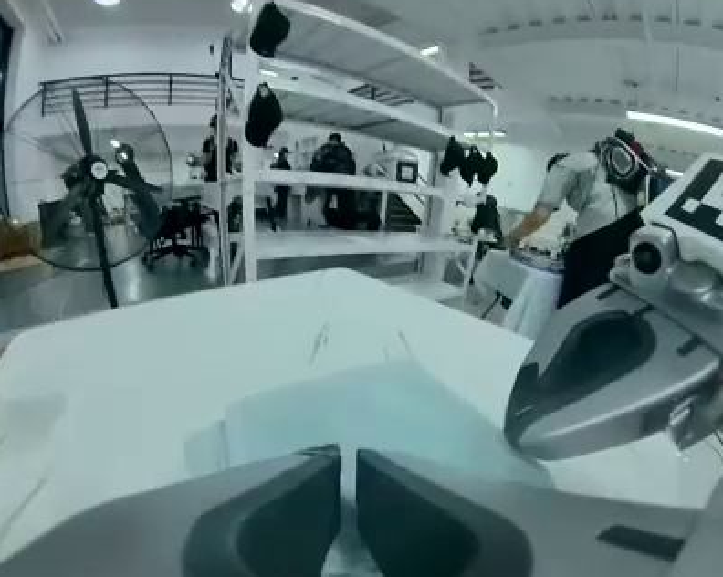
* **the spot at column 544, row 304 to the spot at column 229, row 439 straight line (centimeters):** 166
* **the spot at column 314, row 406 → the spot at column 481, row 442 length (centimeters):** 15
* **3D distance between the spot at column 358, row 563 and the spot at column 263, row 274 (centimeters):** 228
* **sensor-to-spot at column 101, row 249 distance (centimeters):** 90
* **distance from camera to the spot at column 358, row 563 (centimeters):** 11
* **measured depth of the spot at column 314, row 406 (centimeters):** 23
